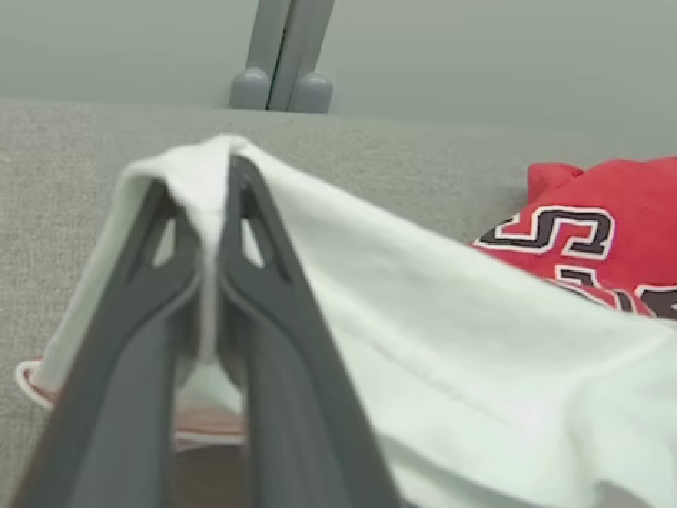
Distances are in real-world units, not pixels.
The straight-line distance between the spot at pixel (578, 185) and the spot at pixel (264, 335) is twenty-nine centimetres.
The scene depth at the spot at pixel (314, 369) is seven centimetres.
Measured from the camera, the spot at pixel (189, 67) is sixty-seven centimetres away.
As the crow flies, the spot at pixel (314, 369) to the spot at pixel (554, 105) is eighty-two centimetres.
